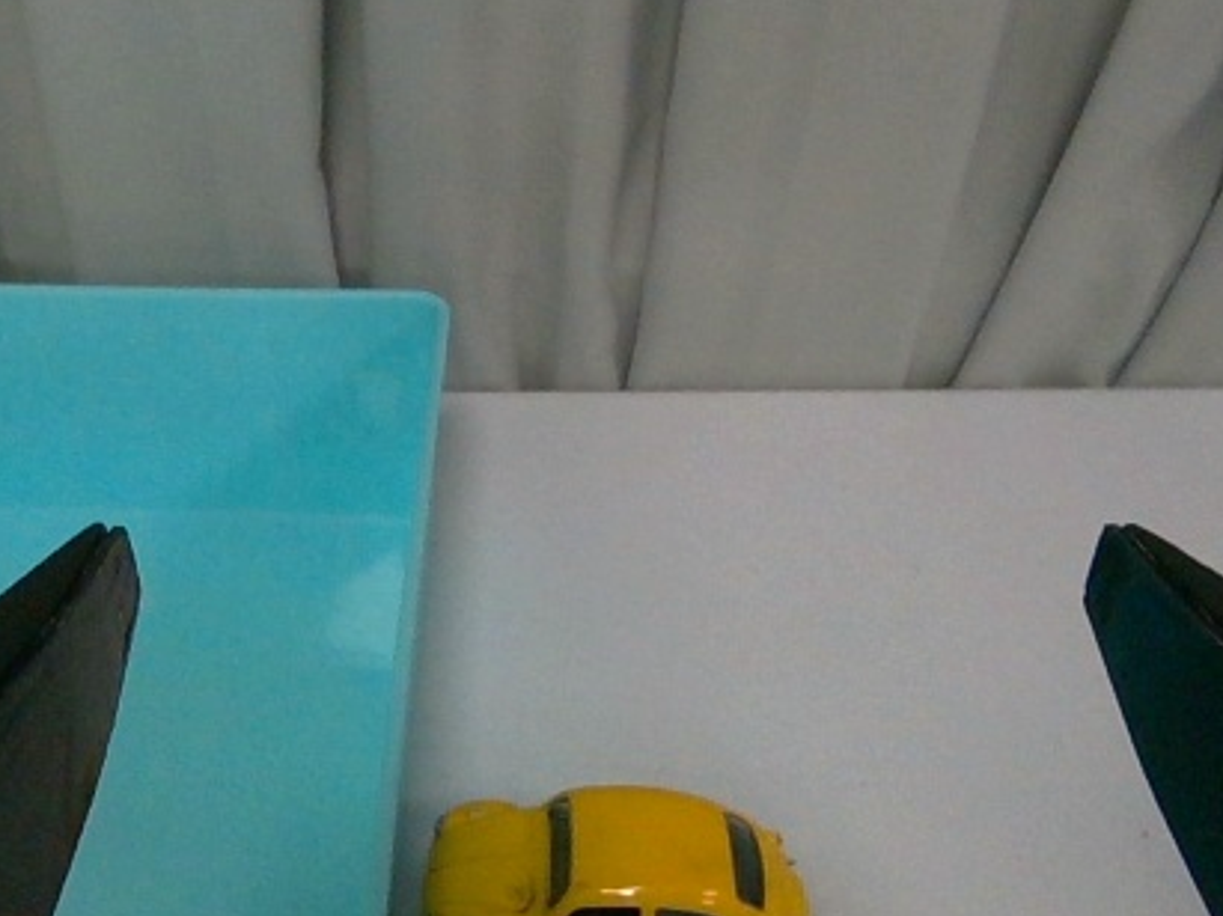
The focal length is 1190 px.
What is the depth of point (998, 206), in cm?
48.9
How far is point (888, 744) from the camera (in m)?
0.385
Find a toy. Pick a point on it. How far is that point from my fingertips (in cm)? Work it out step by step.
Where the fingertips would meet: pixel (591, 535), depth ≈ 10.2 cm
Toy: pixel (602, 884), depth ≈ 29.3 cm
Forward = object depth - fingertip depth = 29.3 - 10.2 = 19.1 cm
Right of the fingertips ≈ 2.0 cm
Down from the fingertips ≈ 12.7 cm
Distance = sqrt(forward^2 + right^2 + down^2) = sqrt(19.1^2 + 2.0^2 + 12.7^2) = 23.0 cm
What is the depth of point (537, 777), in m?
0.369
